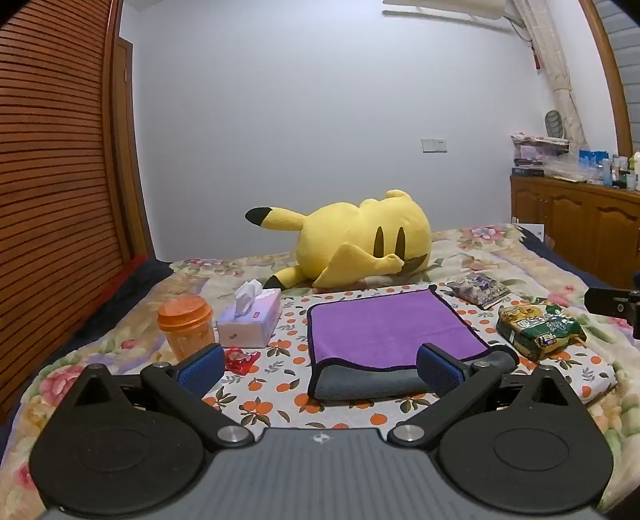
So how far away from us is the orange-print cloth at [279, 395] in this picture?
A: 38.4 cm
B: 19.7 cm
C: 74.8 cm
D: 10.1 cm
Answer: A: 38.4 cm
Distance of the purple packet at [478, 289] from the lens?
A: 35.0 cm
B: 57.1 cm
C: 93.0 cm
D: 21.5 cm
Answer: B: 57.1 cm
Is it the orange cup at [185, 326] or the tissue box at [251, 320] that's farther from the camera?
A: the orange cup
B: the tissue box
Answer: B: the tissue box
